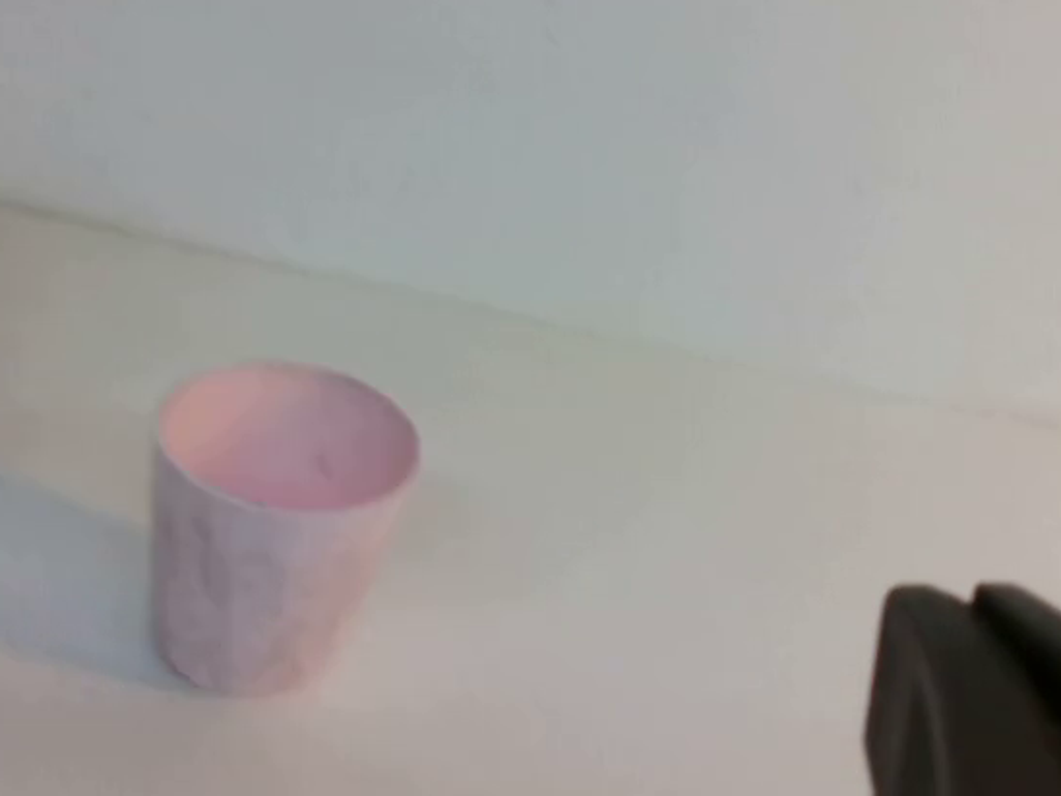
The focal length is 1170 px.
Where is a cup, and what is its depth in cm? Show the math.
Position in the image: (287, 461)
Edges: (285, 365), (285, 688)
Apparent size = 688 - 365 = 323 px
True size ≈ 9.8 cm
Distance = focal length * true size / apparent size = 1170 * 9.8 / 323 = 35.5 cm
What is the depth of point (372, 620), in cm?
39.6
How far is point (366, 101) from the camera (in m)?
0.54
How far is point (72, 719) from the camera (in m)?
0.33
